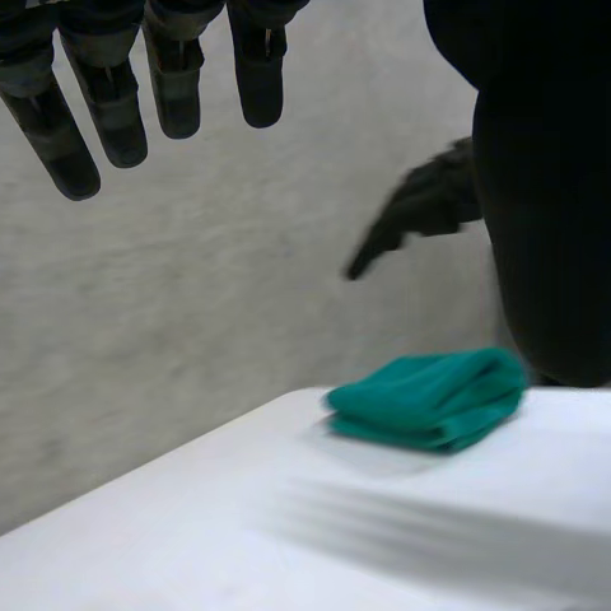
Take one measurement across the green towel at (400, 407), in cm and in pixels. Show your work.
Actual size ≈ 21.6 cm
Opposite edges: (334, 414), (521, 395)
Apparent size = √((521 − 334)² + (414 − 395)²) = 188 px
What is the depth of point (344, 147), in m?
1.10
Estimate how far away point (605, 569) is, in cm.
30.3
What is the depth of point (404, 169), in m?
1.26
